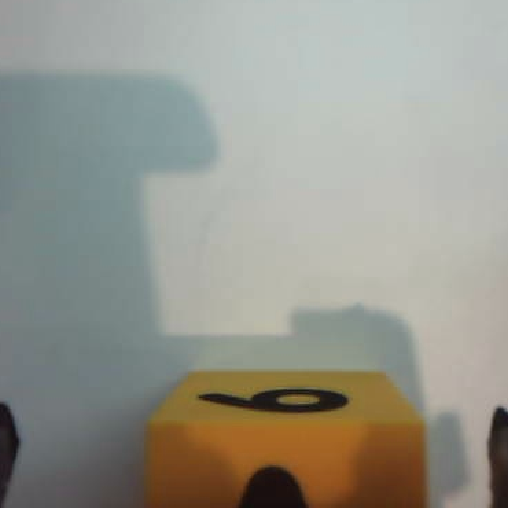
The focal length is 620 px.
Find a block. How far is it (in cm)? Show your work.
Location: (342, 431)
Edge pixels: (146, 439), (423, 439)
Size in the image = 423 - 146 = 277 px
Physical size ≈ 4.9 cm
Depth = focal length * physical size / size in the image = 620 * 4.9 / 277 = 11.0 cm
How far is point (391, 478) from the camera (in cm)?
11.0
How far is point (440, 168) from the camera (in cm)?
17.1
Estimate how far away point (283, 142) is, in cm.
17.1
